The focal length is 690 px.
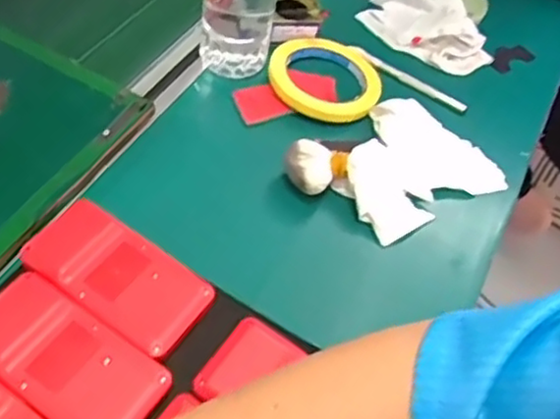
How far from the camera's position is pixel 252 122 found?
0.60 meters

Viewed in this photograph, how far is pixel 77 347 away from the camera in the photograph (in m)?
0.43

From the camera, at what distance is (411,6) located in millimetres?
701

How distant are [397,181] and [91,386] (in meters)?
0.28

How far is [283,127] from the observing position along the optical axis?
1.948ft

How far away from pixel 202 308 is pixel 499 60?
43.7cm

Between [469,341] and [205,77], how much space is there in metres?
0.39

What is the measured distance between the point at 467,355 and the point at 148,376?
0.20 meters

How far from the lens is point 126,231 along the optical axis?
479mm

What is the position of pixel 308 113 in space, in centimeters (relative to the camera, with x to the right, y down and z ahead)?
(2.5, -8.5, 59.5)

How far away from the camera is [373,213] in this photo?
544mm

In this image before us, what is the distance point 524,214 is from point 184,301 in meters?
1.11

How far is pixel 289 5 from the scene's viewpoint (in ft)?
2.15

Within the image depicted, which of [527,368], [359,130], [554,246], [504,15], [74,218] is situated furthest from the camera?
[554,246]

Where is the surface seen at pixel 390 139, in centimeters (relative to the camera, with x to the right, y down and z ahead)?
(9.5, -6.0, 58.3)

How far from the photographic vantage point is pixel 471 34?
0.67 metres

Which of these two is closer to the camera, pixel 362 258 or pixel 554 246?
pixel 362 258

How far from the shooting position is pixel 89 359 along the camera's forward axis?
1.389ft

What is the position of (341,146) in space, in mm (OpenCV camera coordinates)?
(53, -55, 589)

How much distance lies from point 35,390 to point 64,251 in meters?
0.09

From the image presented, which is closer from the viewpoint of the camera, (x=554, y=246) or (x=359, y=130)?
(x=359, y=130)

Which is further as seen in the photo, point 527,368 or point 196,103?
point 196,103

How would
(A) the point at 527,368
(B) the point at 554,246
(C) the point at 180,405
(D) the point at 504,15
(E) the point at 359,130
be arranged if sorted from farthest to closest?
1. (B) the point at 554,246
2. (D) the point at 504,15
3. (E) the point at 359,130
4. (C) the point at 180,405
5. (A) the point at 527,368
